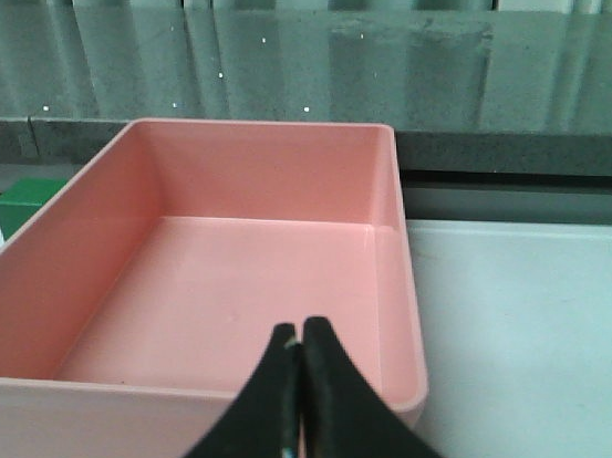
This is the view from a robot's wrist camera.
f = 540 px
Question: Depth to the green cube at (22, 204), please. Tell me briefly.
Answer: Approximately 47.7 cm.

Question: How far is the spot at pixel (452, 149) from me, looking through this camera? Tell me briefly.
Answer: Close to 50.1 cm.

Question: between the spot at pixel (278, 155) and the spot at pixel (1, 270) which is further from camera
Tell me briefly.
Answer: The spot at pixel (278, 155) lies farther out.

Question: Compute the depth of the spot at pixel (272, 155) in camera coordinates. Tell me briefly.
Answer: Close to 50.5 cm.

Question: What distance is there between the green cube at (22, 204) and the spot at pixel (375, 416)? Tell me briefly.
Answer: Roughly 47.8 cm.

